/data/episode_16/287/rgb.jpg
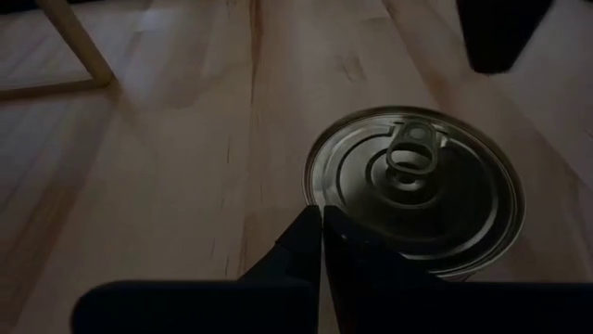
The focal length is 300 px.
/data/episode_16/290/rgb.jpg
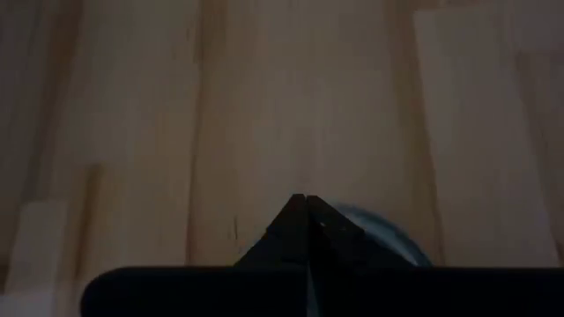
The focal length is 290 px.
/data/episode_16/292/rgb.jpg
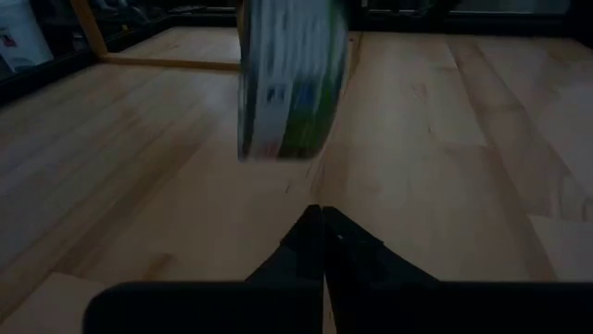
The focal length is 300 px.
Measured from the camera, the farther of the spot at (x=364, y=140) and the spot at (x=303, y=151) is the spot at (x=364, y=140).
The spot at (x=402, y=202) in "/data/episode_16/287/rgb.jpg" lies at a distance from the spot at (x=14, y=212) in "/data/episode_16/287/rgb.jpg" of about 229 mm.
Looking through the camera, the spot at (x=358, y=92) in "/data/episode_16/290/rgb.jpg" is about 163 mm away.
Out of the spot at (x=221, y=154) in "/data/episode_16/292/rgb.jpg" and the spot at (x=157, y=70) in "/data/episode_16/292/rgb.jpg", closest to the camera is the spot at (x=221, y=154) in "/data/episode_16/292/rgb.jpg".
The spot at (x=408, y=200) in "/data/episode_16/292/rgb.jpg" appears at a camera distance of 205 mm.
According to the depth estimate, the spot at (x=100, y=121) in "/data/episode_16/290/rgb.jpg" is 202 mm from the camera.
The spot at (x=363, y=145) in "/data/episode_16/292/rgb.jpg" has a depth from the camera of 257 mm.
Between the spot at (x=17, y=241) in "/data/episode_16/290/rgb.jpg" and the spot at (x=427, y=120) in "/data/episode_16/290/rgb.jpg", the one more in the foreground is the spot at (x=427, y=120) in "/data/episode_16/290/rgb.jpg".
